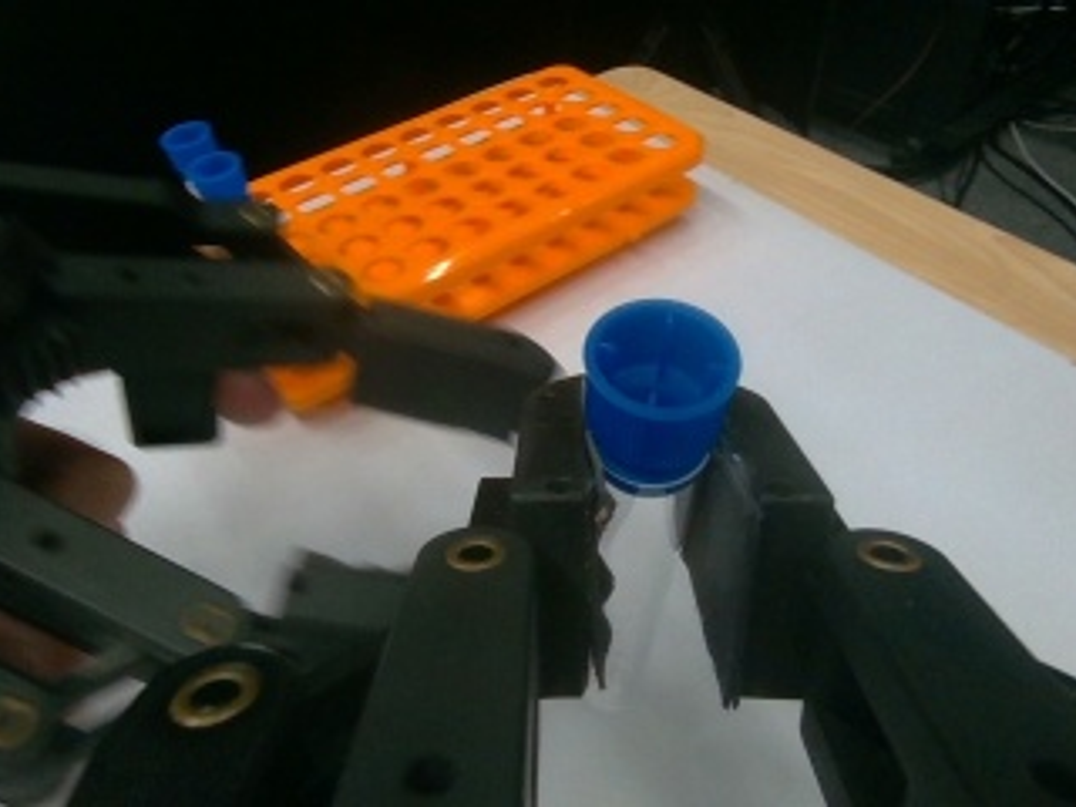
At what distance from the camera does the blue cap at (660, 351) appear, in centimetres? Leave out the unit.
8.7
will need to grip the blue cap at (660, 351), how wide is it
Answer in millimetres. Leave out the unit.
16
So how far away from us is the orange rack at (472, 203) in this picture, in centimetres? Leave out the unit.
33.5
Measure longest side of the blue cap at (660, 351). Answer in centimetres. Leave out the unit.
2.3
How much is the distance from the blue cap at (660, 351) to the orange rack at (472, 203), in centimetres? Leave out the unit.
26.8
